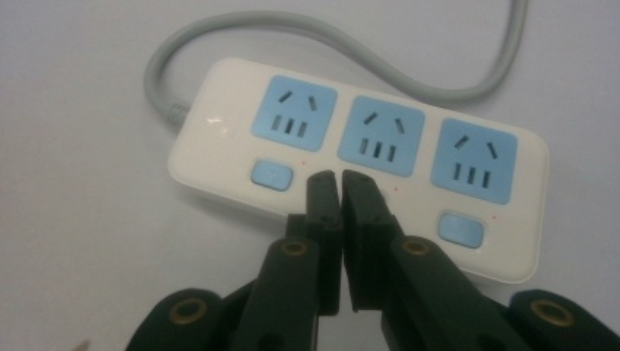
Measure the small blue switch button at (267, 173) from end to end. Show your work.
Physical size ≈ 1.8 cm
Endpoints: (253, 168), (290, 181)
Size in the image = sqrt((290 - 253)^2 + (181 - 168)^2) = 39 px
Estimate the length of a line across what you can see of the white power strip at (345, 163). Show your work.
Physical size ≈ 16.2 cm
Endpoints: (185, 122), (542, 215)
Size in the image = sqrt((542 - 185)^2 + (215 - 122)^2) = 369 px
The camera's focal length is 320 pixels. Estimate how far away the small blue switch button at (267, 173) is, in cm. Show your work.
Depth = focal length * physical size / size in the image = 320 * 1.8 / 39 = 14.8 cm
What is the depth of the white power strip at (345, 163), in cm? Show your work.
Depth = focal length * physical size / size in the image = 320 * 16.2 / 369 = 14.0 cm
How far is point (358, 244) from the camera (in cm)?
7.5
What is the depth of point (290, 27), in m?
0.20
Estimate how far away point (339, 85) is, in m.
0.15
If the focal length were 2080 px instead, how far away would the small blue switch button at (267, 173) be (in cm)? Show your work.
Depth = focal length * physical size / size in the image = 2080 * 1.8 / 39 = 96.0 cm
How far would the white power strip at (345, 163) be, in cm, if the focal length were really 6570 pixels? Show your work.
Depth = focal length * physical size / size in the image = 6570 * 16.2 / 369 = 288.4 cm
